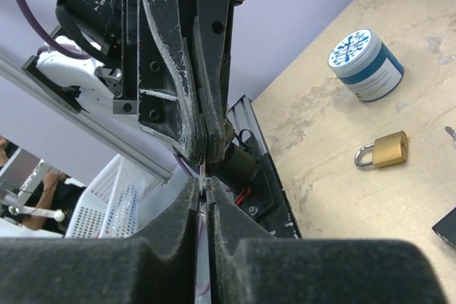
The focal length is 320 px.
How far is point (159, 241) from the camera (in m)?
0.075
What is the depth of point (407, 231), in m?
0.280
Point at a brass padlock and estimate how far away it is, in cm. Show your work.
Position in the image: (388, 147)
Edges: (354, 158), (408, 145)
Apparent size = √((408 - 354)² + (158 - 145)²) = 56 px
True size ≈ 5.9 cm
Distance from the camera = focal length × true size / apparent size = 320 × 5.9 / 56 = 33.7 cm
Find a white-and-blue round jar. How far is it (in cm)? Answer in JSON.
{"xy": [363, 62], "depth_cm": 37.2}
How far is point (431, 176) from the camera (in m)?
0.291
